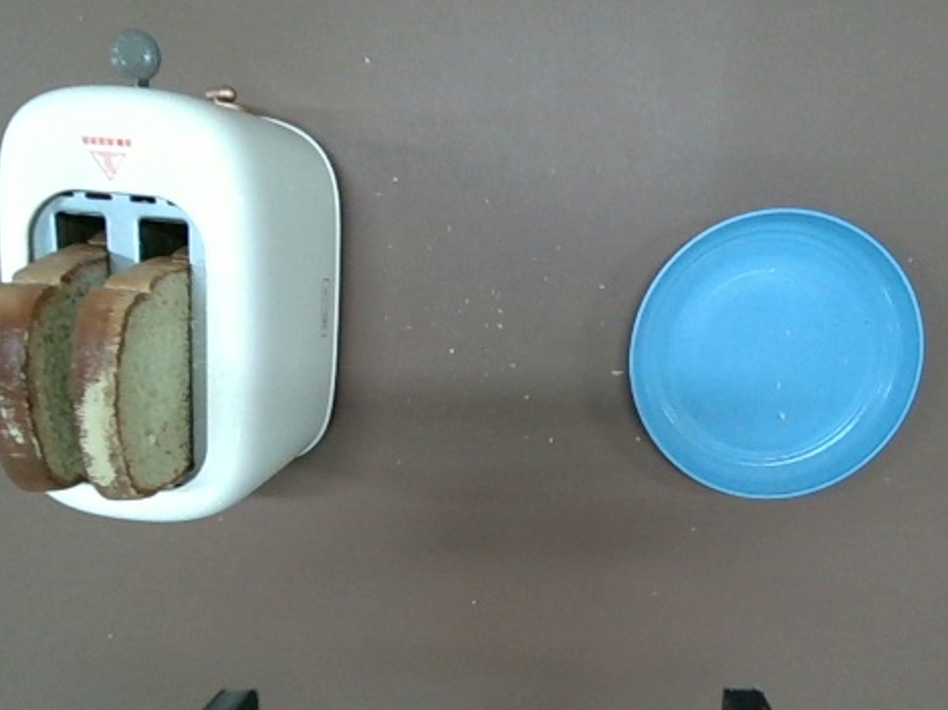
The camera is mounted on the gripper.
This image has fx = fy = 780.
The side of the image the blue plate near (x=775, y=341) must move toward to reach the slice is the left.
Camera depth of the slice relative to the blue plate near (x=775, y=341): closer.
